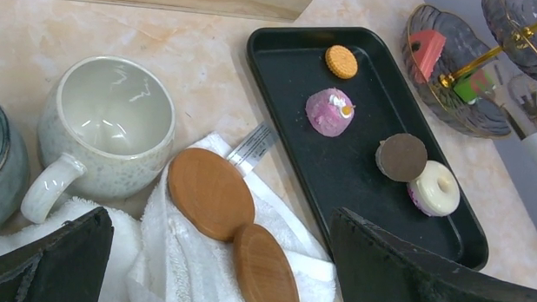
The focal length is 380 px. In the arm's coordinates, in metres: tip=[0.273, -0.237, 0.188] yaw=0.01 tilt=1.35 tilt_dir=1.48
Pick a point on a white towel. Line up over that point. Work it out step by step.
White towel: pixel (169, 275)
Spot straight below the gripper: (150, 265)
Error right in the picture: about 0.009 m
Error up in the picture: about -0.007 m
Picture right, in the arm's axes = (cos(yaw), sin(yaw)) = (cos(0.01), sin(0.01)) = (1.000, 0.010)
Picture up, in the arm's axes = (-sin(yaw), cos(yaw)) = (-0.010, 1.000)
Move = error right * picture right + error up * picture up = 0.009 * (1.000, 0.010) + (-0.007) * (-0.010, 1.000) = (0.009, -0.007) m
New position = tip + move = (0.273, -0.237) + (0.009, -0.007) = (0.282, -0.244) m
Distance to move = sqrt(0.009^2 + (-0.007)^2) = 0.011 m
Lined up to begin with (within 0.02 m)? 0.011 < 0.02, so yes
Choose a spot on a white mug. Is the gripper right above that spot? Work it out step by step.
White mug: pixel (107, 119)
Spot straight below the gripper: (150, 265)
Error right in the picture: about -0.036 m
Error up in the picture: about 0.127 m
Picture right, in the arm's axes = (cos(yaw), sin(yaw)) = (cos(0.01), sin(0.01)) = (1.000, 0.010)
Picture up, in the arm's axes = (-sin(yaw), cos(yaw)) = (-0.010, 1.000)
Move = error right * picture right + error up * picture up = -0.036 * (1.000, 0.010) + 0.127 * (-0.010, 1.000) = (-0.037, 0.127) m
New position = tip + move = (0.273, -0.237) + (-0.037, 0.127) = (0.236, -0.110) m
Distance to move = sqrt((-0.037)^2 + 0.127^2) = 0.132 m
Lined up (within 0.02 m)? 0.132 >= 0.02, so no
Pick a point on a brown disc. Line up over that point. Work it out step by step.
Brown disc: pixel (268, 288)
Spot straight below the gripper: (150, 265)
Error right in the picture: about 0.098 m
Error up in the picture: about -0.006 m
Picture right, in the arm's axes = (cos(yaw), sin(yaw)) = (cos(0.01), sin(0.01)) = (1.000, 0.010)
Picture up, in the arm's axes = (-sin(yaw), cos(yaw)) = (-0.010, 1.000)
Move = error right * picture right + error up * picture up = 0.098 * (1.000, 0.010) + (-0.006) * (-0.010, 1.000) = (0.098, -0.005) m
New position = tip + move = (0.273, -0.237) + (0.098, -0.005) = (0.371, -0.242) m
Distance to move = sqrt(0.098^2 + (-0.005)^2) = 0.098 m
Lined up to begin with (within 0.02 m)? 0.098 >= 0.02, so no
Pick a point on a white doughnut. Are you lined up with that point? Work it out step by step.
White doughnut: pixel (434, 187)
Spot straight below the gripper: (150, 265)
Error right in the picture: about 0.342 m
Error up in the picture: about 0.127 m
Picture right, in the arm's axes = (cos(yaw), sin(yaw)) = (cos(0.01), sin(0.01)) = (1.000, 0.010)
Picture up, in the arm's axes = (-sin(yaw), cos(yaw)) = (-0.010, 1.000)
Move = error right * picture right + error up * picture up = 0.342 * (1.000, 0.010) + 0.127 * (-0.010, 1.000) = (0.341, 0.130) m
New position = tip + move = (0.273, -0.237) + (0.341, 0.130) = (0.614, -0.107) m
Distance to move = sqrt(0.341^2 + 0.130^2) = 0.365 m
Lined up (within 0.02 m)? 0.365 >= 0.02, so no
